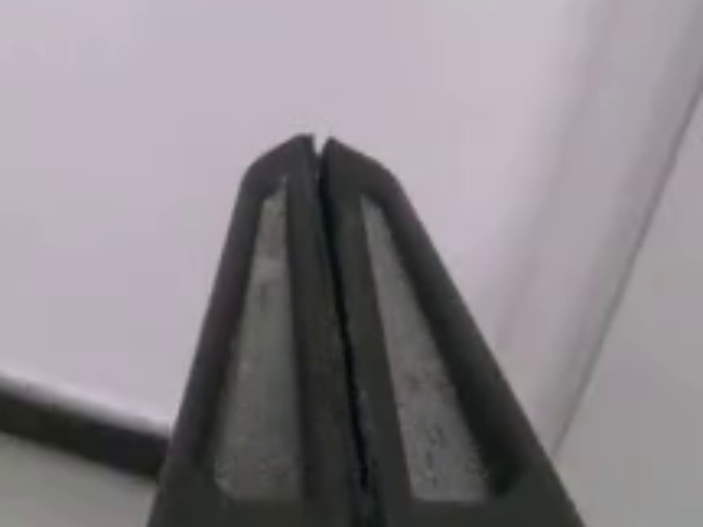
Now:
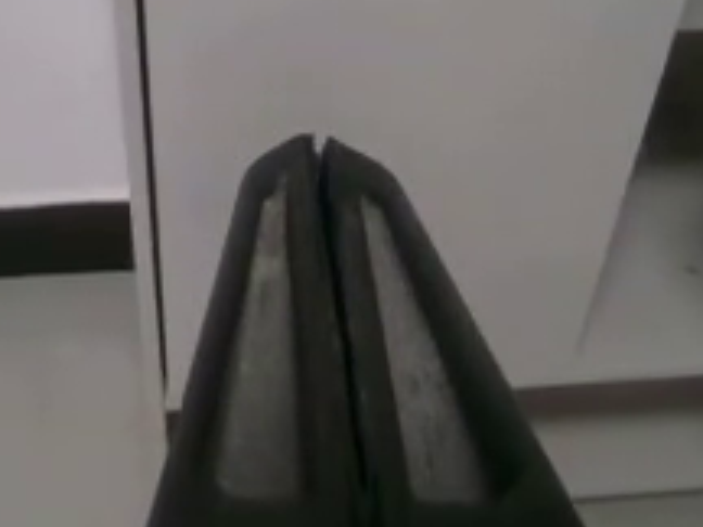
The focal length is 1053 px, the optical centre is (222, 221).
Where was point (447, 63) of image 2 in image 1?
out of view
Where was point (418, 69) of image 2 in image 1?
out of view
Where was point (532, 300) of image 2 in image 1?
out of view
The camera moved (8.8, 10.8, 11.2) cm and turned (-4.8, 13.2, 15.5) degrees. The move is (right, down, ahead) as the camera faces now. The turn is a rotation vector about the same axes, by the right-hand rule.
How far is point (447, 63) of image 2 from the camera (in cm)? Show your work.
In image 1: out of view, so can't triangulate
Estimated depth ~ 42.2 cm
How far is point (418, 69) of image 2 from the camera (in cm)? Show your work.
In image 1: out of view, so can't triangulate
Estimated depth ~ 42.3 cm
